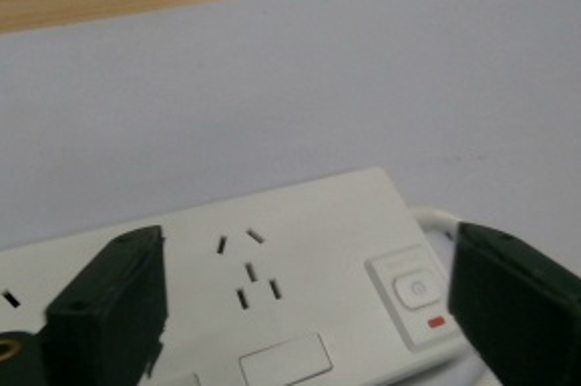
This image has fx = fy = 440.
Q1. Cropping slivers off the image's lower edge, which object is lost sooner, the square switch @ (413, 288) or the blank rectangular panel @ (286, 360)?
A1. the blank rectangular panel

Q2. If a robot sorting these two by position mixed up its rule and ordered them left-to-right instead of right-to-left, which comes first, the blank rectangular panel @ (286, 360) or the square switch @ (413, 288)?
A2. the blank rectangular panel

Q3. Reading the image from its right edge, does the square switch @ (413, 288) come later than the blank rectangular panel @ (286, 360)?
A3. no

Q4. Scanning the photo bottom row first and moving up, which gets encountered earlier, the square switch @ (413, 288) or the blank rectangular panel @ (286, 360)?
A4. the blank rectangular panel

